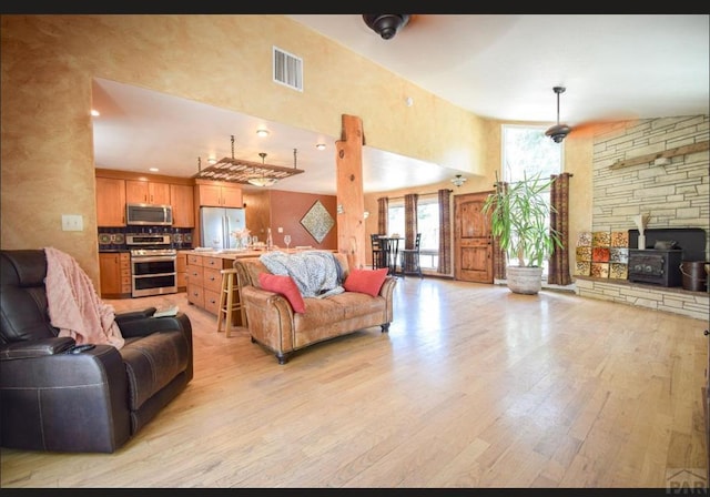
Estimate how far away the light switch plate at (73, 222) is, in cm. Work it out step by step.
Endpoints: (61, 223), (83, 223)
Actual span: about 16.7 cm
Span in the image = 83 - 61 = 22 px
Focal length: about 290 px
Depth = focal length * actual span / span in the image = 290 * 16.7 / 22 = 220.1 cm
